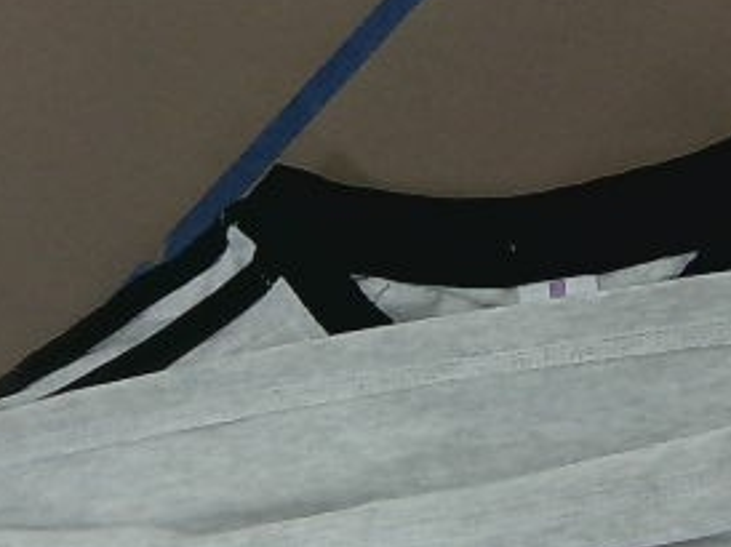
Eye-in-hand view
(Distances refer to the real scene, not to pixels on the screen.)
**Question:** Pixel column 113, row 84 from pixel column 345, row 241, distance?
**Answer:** 10.2cm

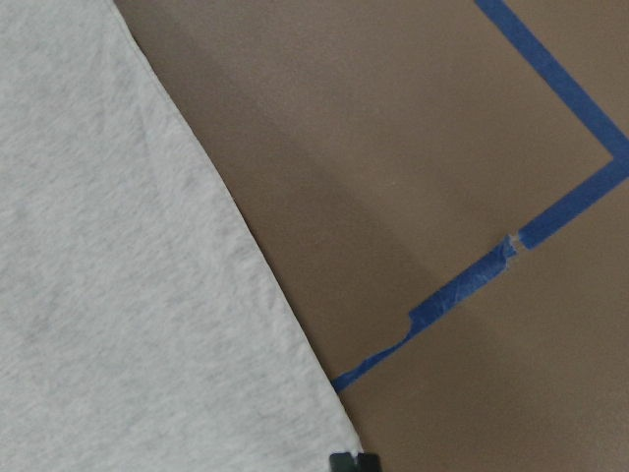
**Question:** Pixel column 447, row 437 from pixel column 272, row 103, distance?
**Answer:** 17.3cm

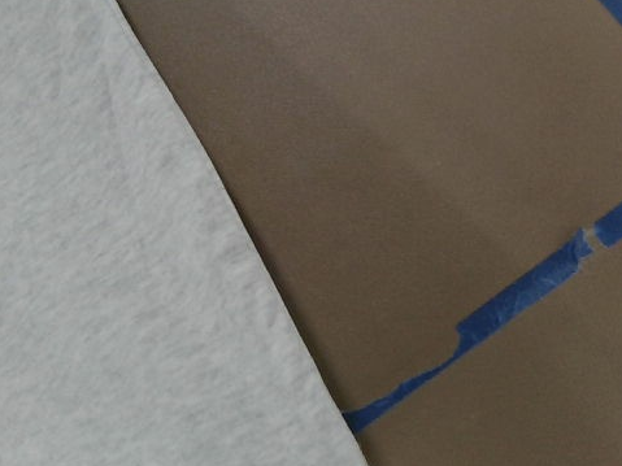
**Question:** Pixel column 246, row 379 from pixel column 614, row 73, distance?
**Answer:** 17.0cm

